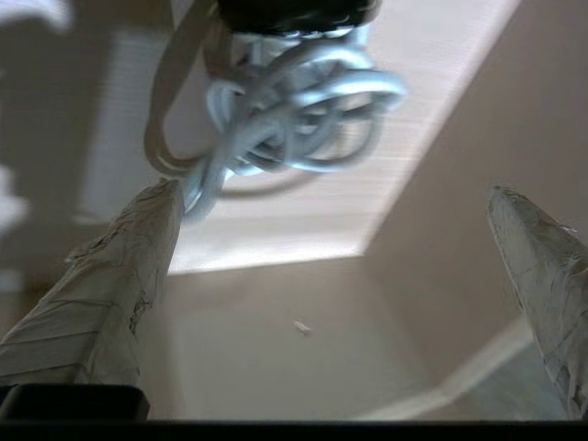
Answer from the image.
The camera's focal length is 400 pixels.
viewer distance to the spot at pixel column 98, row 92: 20.3 centimetres
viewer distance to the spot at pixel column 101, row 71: 19.7 centimetres
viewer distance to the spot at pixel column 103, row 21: 18.2 centimetres
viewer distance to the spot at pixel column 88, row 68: 19.4 centimetres
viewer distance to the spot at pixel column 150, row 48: 19.5 centimetres
